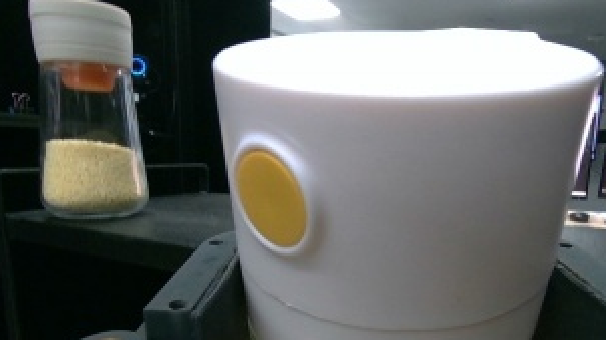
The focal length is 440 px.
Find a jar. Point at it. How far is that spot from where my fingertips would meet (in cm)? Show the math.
Where the fingertips would meet: at (378, 254), depth ≈ 11.2 cm
Jar: at (401, 238), depth ≈ 6.4 cm
Ahead = object depth - fingertip depth = 6.4 - 11.2 = -4.8 cm
Right of the fingertips ≈ -0.1 cm
Down from the fingertips ≈ -0.5 cm
Distance = √(ahead² + right² + down²) = √((-4.8)² + (-0.1)² + (-0.5)²) = 4.8 cm
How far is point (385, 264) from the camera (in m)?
0.066
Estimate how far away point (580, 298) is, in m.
0.082
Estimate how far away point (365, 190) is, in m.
0.061
